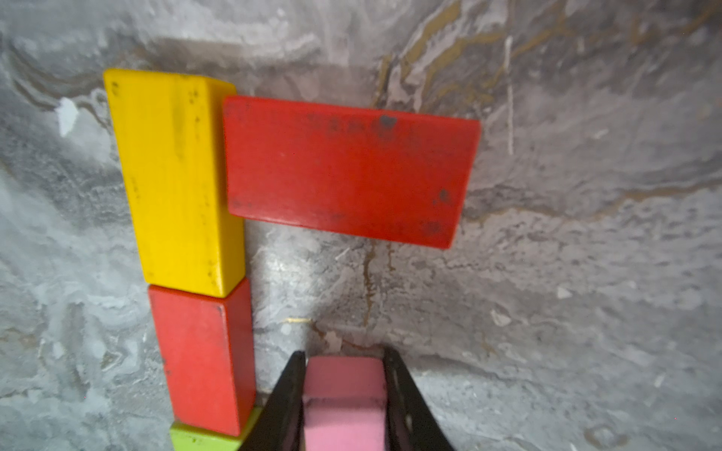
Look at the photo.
Calculate the distance from pixel column 109, row 208 to pixel column 185, row 32.
a) 4.1 inches
b) 2.6 inches
Answer:
b) 2.6 inches
Distance from pixel column 378, row 291 to pixel column 501, row 142?
a) 5.7 inches
b) 3.6 inches
c) 2.2 inches
Answer:
c) 2.2 inches
Check if pixel column 109, row 208 is closer to camera than pixel column 501, row 142.
a) No
b) Yes
Answer:
a) No
Calculate the distance from pixel column 61, row 294 to pixel column 83, row 373.
a) 1.8 inches
b) 3.5 inches
c) 6.7 inches
Answer:
a) 1.8 inches
Say the depth of pixel column 378, row 291.
a) 18.6 inches
b) 3.5 inches
c) 6.1 inches
d) 10.6 inches
Answer:
b) 3.5 inches
What's the distance from my viewpoint to pixel column 225, row 139?
a) 7.4 inches
b) 2.5 inches
c) 1.5 inches
d) 4.3 inches
Answer:
b) 2.5 inches
Is the gap between the camera and pixel column 83, row 373 smaller than 2.6 inches?
a) No
b) Yes
Answer:
a) No
